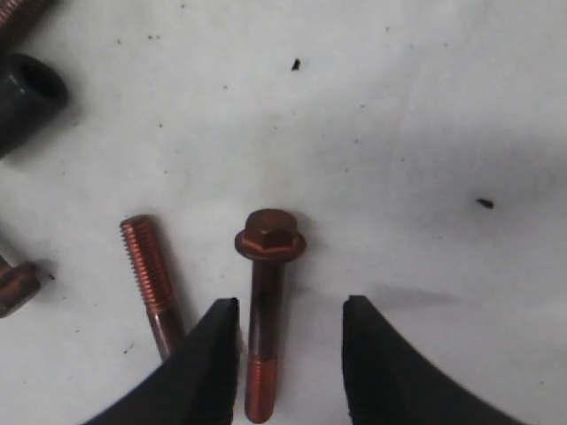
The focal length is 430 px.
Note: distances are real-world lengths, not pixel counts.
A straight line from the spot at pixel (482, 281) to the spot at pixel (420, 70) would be 0.065 m long.
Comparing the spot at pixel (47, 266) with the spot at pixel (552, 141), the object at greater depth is the spot at pixel (47, 266).
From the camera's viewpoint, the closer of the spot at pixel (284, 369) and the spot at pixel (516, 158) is the spot at pixel (516, 158).
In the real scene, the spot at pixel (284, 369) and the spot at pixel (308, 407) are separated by 0.017 m, point to point.
